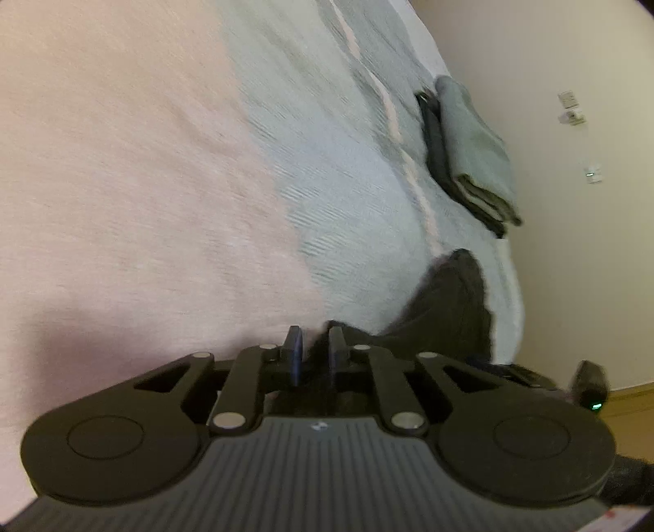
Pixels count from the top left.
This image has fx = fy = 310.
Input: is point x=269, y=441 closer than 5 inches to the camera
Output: yep
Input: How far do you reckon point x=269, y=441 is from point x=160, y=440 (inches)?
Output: The actual distance between point x=269, y=441 and point x=160, y=440 is close to 1.0 inches.
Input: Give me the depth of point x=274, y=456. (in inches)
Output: Point x=274, y=456 appears at a camera distance of 2.0 inches.
